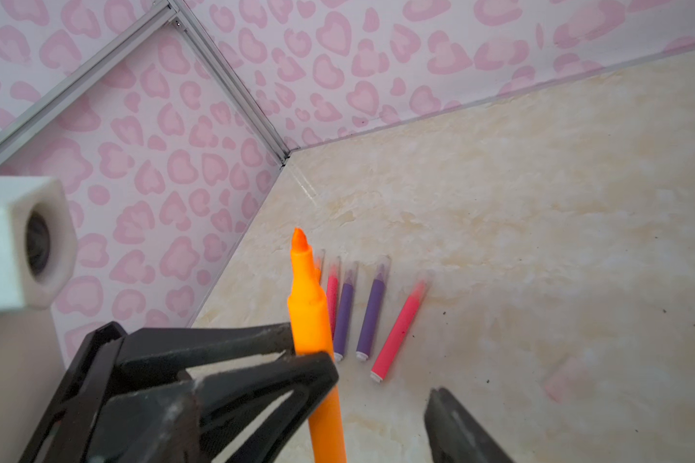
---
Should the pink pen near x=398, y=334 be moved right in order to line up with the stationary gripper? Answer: nope
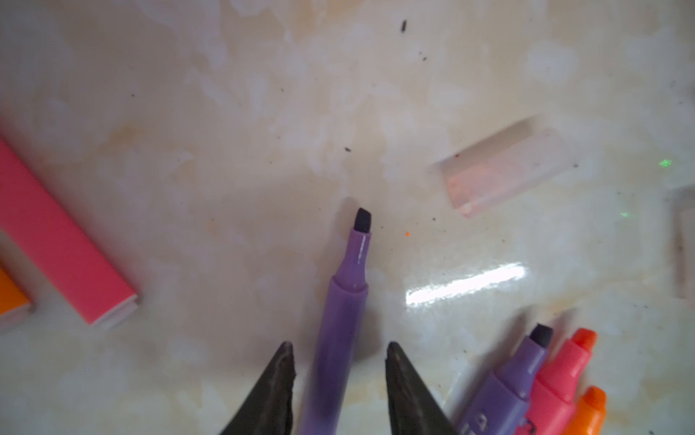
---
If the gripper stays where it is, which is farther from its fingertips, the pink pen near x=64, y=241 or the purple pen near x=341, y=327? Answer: pink pen
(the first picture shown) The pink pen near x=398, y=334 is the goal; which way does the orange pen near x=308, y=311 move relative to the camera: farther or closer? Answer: farther
